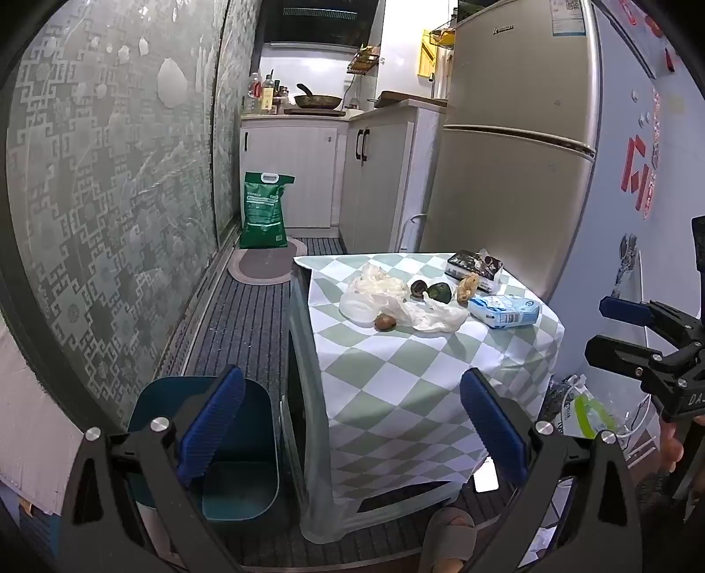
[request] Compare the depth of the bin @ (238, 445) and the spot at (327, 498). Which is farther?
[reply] the bin @ (238, 445)
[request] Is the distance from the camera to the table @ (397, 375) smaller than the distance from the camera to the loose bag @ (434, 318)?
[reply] yes
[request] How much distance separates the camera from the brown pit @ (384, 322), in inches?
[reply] 9.7 in
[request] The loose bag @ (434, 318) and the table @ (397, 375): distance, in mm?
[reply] 65 mm
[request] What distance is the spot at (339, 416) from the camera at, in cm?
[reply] 18.1 cm
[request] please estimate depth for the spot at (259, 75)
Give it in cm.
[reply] 108.9 cm
